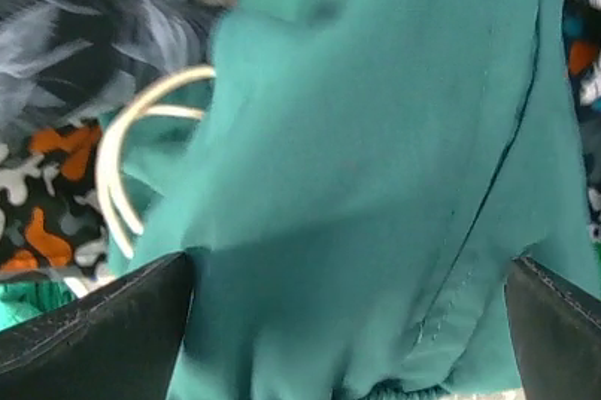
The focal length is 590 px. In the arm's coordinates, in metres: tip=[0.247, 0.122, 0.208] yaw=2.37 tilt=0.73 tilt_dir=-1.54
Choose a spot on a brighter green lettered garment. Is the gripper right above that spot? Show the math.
Brighter green lettered garment: at (381, 152)
Going straight down, the gripper lands at: (344, 266)
Error right in the picture ≈ 0.007 m
Error up in the picture ≈ 0.031 m
Picture right, in the arm's axes = (cos(yaw), sin(yaw)) = (cos(2.37), sin(2.37)) = (-0.717, 0.697)
Picture up, in the arm's axes = (-sin(yaw), cos(yaw)) = (-0.697, -0.717)
Move = error right * picture right + error up * picture up = 0.007 * (-0.717, 0.697) + 0.031 * (-0.697, -0.717) = (-0.027, -0.017) m
New position = tip + move = (0.247, 0.122) + (-0.027, -0.017) = (0.220, 0.105) m
Distance to move = sqrt((-0.027)^2 + (-0.017)^2) = 0.032 m
Lined up (within 0.02 m)? 0.032 >= 0.02, so no
